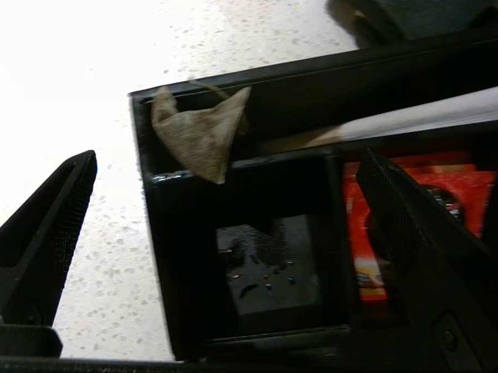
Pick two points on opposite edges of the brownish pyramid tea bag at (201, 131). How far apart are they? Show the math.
Actual span ≈ 3.4 cm
Endpoints: (152, 126), (235, 135)
Span in the image = √((235 − 152)² + (135 − 126)²) = 83 px
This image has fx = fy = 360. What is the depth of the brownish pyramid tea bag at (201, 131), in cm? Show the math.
Depth = focal length × actual span ÷ span in the image = 360 × 3.4 ÷ 83 = 14.7 cm
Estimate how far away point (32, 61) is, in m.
0.27
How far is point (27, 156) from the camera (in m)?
0.26
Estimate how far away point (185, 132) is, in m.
0.14
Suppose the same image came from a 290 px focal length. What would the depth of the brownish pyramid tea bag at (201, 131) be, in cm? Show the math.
Depth = focal length × actual span ÷ span in the image = 290 × 3.4 ÷ 83 = 11.9 cm
